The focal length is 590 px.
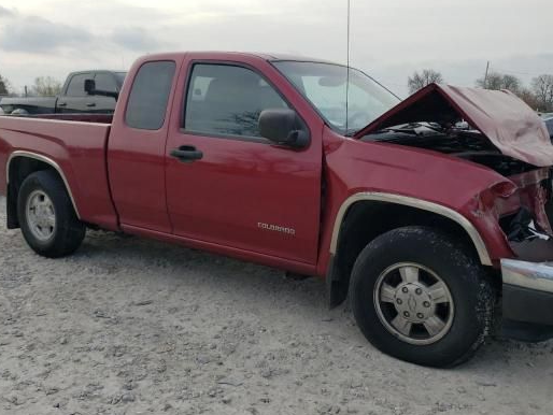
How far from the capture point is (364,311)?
355cm

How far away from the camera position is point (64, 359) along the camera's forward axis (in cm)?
353

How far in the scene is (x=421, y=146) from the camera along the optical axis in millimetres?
3827

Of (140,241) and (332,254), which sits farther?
(140,241)

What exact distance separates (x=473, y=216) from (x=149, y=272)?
301 centimetres

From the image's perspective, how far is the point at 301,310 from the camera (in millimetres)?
4315

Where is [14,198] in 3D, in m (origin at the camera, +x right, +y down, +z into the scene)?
(-2.52, -0.09, 5.75)

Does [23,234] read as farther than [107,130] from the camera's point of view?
Yes

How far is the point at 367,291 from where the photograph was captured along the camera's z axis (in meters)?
3.51

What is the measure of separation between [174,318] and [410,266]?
1.72 meters

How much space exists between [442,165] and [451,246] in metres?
0.46

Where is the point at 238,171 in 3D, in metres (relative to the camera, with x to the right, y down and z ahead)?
(-0.26, -0.24, 3.97)

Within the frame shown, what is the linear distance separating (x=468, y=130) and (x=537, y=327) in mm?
1658

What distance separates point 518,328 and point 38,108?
13633 mm

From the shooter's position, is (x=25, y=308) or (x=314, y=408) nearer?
(x=314, y=408)

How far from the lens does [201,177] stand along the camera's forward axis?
4.18 metres

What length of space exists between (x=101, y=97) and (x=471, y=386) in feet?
34.0

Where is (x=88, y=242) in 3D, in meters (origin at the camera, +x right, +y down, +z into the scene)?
(-1.91, 0.35, 6.07)

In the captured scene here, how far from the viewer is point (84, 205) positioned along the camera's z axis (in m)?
5.12

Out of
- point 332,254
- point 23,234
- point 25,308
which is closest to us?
point 332,254

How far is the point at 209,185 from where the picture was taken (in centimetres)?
415

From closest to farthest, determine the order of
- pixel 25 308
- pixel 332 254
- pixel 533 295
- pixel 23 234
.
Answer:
pixel 533 295 < pixel 332 254 < pixel 25 308 < pixel 23 234

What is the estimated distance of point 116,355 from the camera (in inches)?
141
